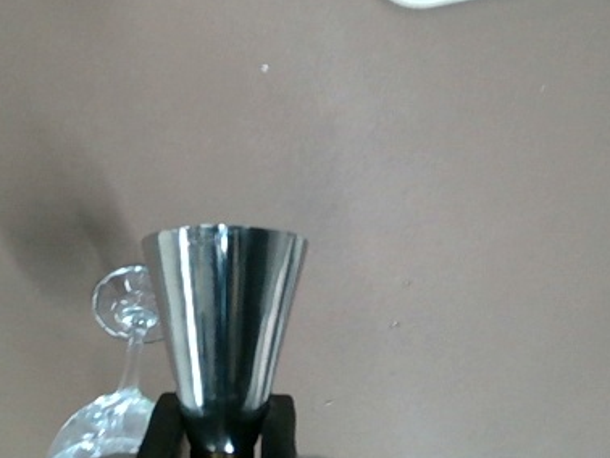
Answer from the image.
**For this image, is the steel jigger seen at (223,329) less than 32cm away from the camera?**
yes

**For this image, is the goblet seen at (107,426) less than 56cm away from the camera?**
yes

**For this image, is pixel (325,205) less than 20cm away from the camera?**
no

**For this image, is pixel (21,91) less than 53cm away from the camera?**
yes

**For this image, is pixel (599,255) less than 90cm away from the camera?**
yes

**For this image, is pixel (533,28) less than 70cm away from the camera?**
yes

